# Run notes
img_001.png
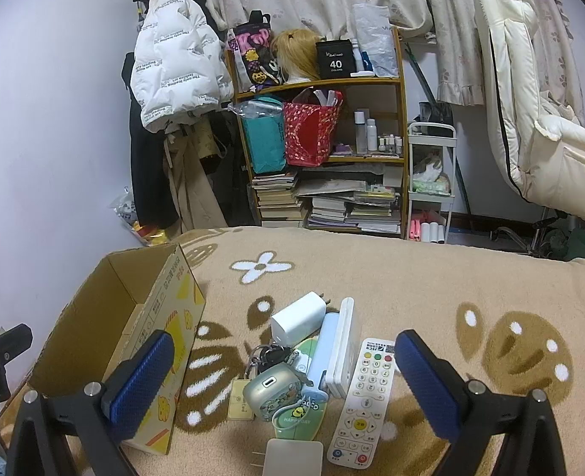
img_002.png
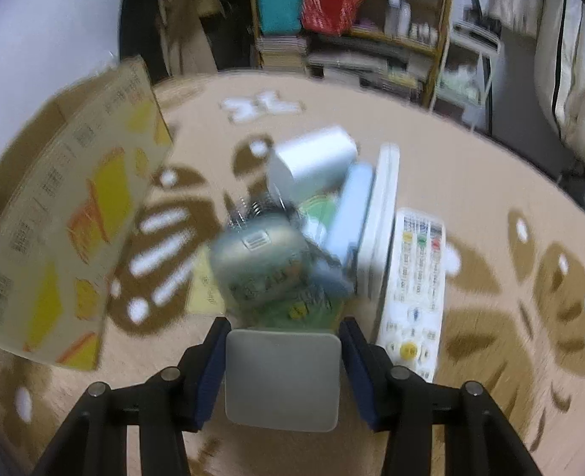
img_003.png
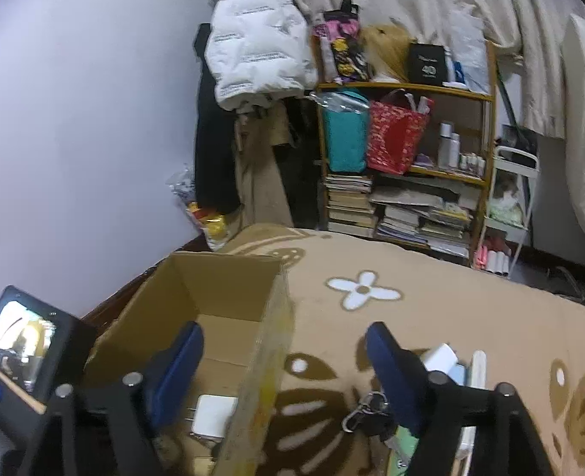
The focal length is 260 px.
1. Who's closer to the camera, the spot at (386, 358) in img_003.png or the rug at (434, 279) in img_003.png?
spot at (386, 358) in img_003.png
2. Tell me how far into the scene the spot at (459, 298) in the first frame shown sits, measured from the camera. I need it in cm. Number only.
31.5
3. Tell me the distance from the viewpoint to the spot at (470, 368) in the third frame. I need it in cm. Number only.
19.6
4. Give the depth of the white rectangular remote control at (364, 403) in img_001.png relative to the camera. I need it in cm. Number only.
20.6
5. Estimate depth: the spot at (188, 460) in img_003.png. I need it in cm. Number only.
16.9
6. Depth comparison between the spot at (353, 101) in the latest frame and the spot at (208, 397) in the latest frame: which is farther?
spot at (353, 101) in the latest frame
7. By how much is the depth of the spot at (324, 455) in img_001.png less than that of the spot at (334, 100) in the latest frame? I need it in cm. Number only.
70.1
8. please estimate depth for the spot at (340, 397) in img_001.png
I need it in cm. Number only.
22.4
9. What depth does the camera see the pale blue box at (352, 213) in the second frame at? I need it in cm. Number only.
16.7
